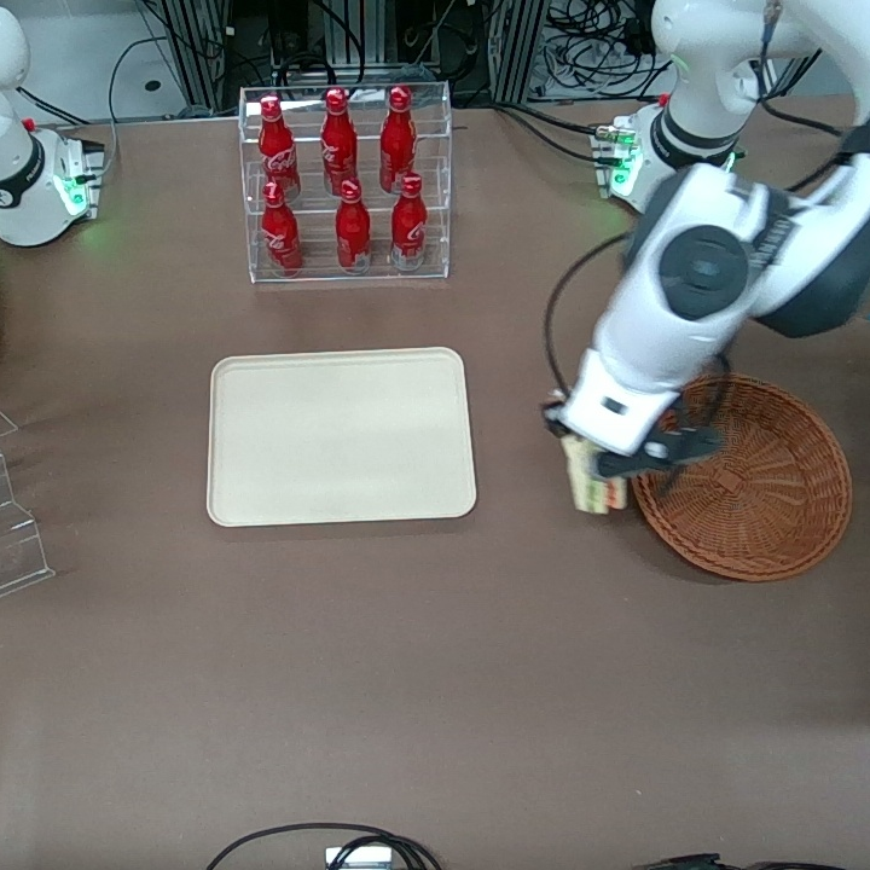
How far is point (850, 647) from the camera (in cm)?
101.1
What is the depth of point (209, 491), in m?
1.124
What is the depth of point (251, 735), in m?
0.996
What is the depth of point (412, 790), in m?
0.968
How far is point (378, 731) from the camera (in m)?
0.995
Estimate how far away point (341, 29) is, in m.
2.066
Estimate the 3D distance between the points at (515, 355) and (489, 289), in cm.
12.0
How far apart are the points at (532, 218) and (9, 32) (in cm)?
78.8
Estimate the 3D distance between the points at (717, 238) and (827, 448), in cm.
67.1
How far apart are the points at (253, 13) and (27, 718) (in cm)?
229.0
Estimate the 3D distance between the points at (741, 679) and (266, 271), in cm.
88.2
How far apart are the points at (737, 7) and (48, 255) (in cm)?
102.9
